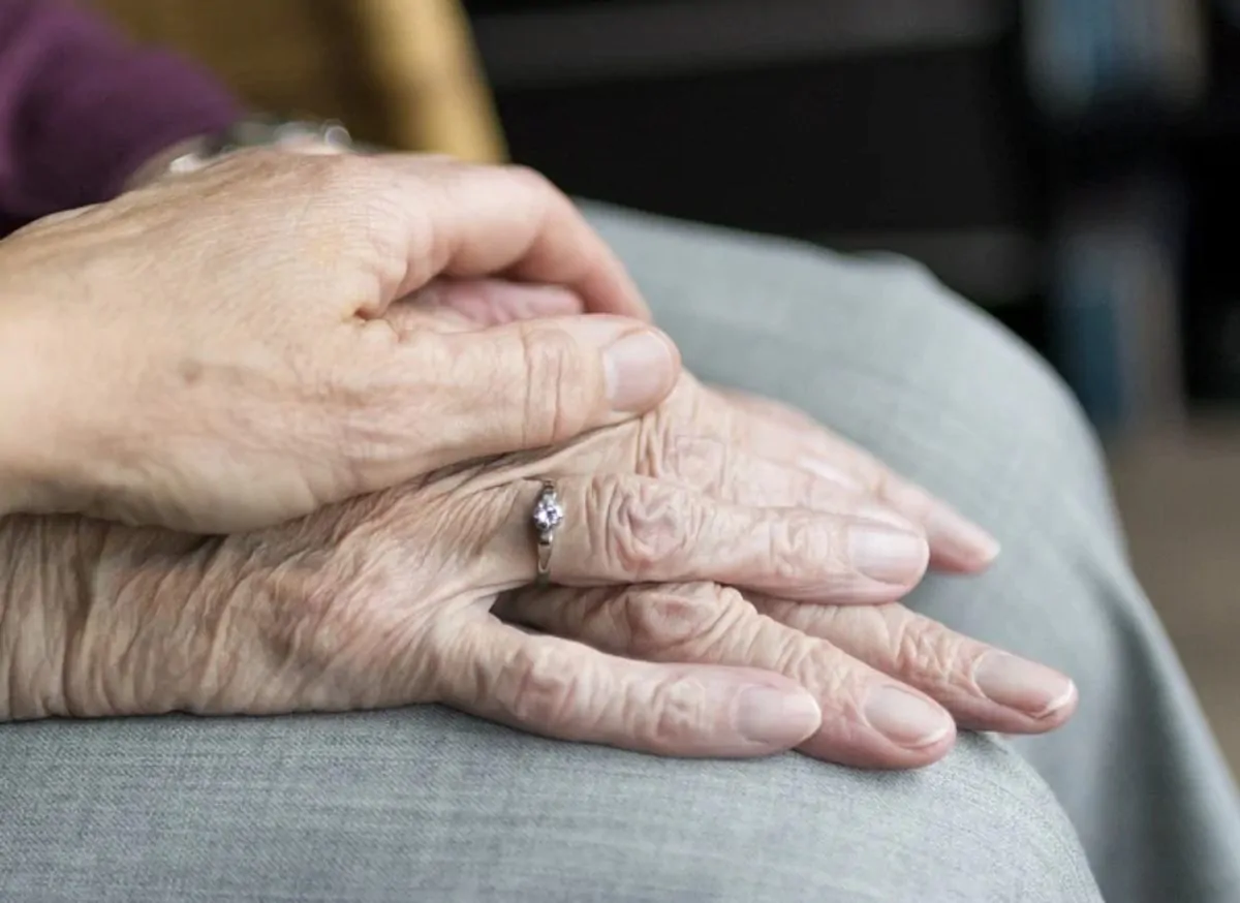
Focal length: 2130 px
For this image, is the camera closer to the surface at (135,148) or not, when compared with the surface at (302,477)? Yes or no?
No.

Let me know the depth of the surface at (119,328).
36.8cm.

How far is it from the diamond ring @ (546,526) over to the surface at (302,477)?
4.5cm.

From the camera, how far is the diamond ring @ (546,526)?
38.8cm.

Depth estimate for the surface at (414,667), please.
37.5cm.

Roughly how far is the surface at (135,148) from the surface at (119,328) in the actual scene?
16.2cm.

